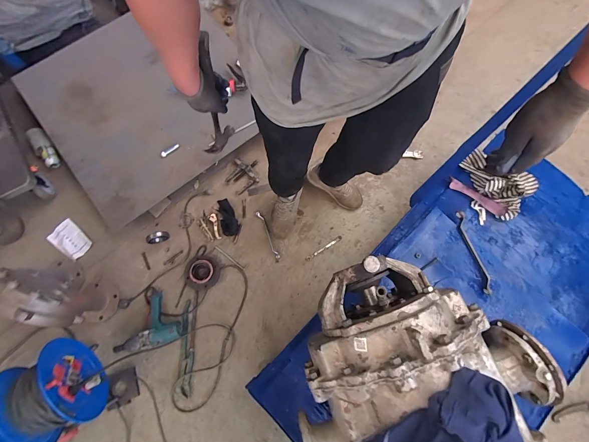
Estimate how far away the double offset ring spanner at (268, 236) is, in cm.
133.8
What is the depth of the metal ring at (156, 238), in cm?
128.1
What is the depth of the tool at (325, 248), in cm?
133.3
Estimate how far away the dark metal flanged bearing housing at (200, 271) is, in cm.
126.5
